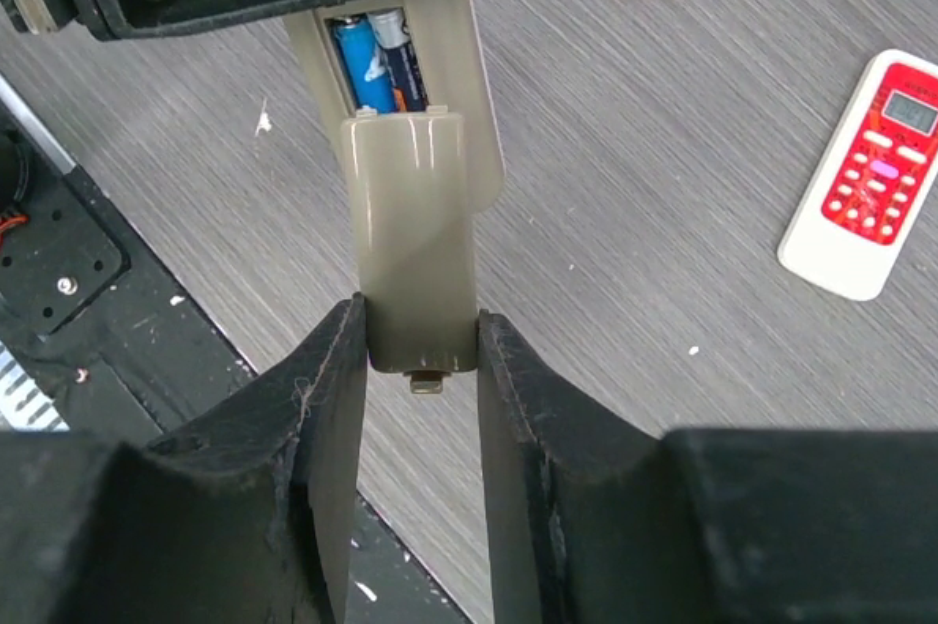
From the look of it, the blue battery at column 360, row 49 is 18 cm from the camera.
The red-and-white remote at column 907, row 107 measures 6 cm across.
Between the red-and-white remote at column 907, row 107 and the blue battery at column 360, row 49, the distance is 33 cm.
The overall length of the red-and-white remote at column 907, row 107 works out to 13 cm.
